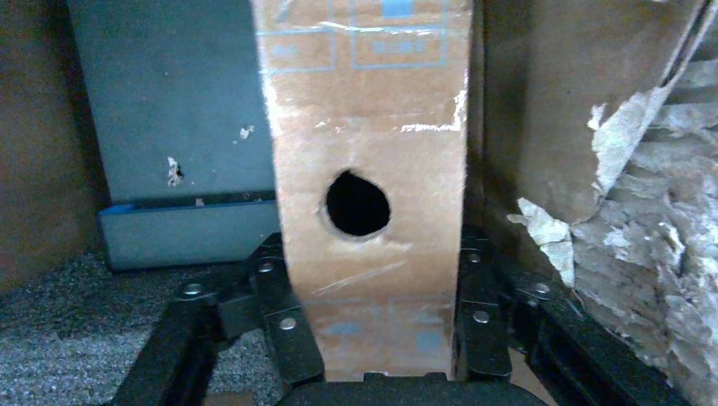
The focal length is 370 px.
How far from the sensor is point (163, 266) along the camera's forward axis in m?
0.243

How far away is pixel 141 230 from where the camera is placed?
0.237m

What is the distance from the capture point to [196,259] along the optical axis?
0.244 metres

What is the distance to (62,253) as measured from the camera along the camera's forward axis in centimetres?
26.3

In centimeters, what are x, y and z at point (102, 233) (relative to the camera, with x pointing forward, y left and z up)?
(23.5, 16.6, -1.7)

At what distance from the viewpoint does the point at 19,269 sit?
0.768 feet

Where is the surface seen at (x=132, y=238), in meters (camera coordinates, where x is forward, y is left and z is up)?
(0.237, 0.148, -0.020)

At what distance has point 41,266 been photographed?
248 mm

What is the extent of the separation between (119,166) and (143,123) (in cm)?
3.4

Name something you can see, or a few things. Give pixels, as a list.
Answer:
- box [368, 168]

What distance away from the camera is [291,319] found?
9.1cm

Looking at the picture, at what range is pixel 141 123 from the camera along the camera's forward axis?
0.243 meters
